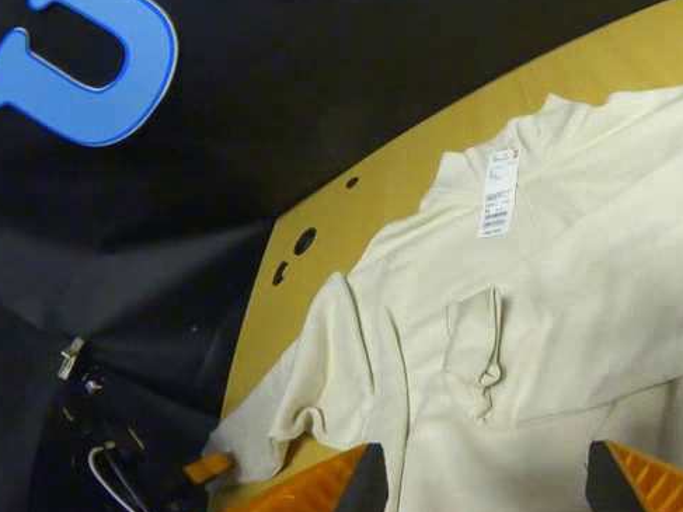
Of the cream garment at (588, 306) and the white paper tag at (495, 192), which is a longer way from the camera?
The white paper tag is further.
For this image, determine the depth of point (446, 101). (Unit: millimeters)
It's 622 millimeters away.
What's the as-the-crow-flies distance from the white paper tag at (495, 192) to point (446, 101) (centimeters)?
I'd say 27 centimeters.
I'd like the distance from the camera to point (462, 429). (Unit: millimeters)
About 301 millimeters.
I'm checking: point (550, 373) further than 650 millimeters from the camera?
No
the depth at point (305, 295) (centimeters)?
Maybe 64 centimeters.
